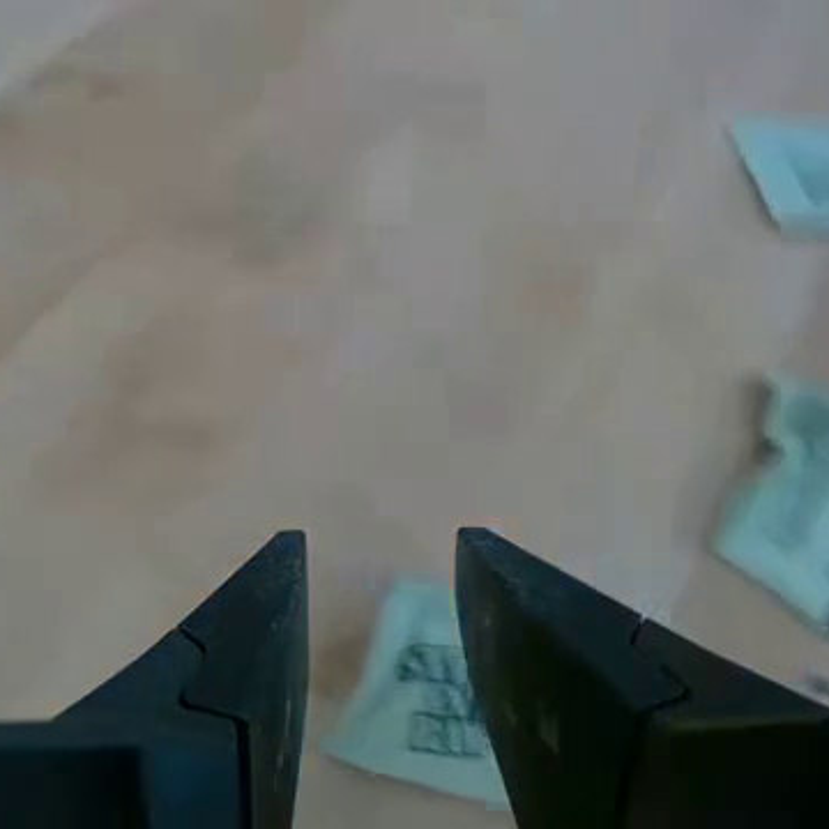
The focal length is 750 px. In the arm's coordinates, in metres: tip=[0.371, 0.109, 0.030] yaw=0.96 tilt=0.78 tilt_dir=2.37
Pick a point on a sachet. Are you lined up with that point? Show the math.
Sachet: at (422, 715)
Spot straight below the gripper: (334, 597)
Offset right in the image ≈ 0.016 m
Offset up in the image ≈ -0.021 m
Image right, in the arm's axes = (cos(yaw), sin(yaw)) = (cos(0.96), sin(0.96)) = (0.574, 0.819)
Image up, in the arm's axes = (-sin(yaw), cos(yaw)) = (-0.819, 0.574)
Move = offset right × image right + offset up × image up = 0.016 × (0.574, 0.819) + (-0.021) × (-0.819, 0.574) = (0.026, 0.001) m
Goal = tip + move = (0.371, 0.109) + (0.026, 0.001) = (0.397, 0.110) m
Length of the move = √(0.026² + 0.001²) = 0.026 m
Lined up (within 0.02 m)? 0.026 ≥ 0.02, so no
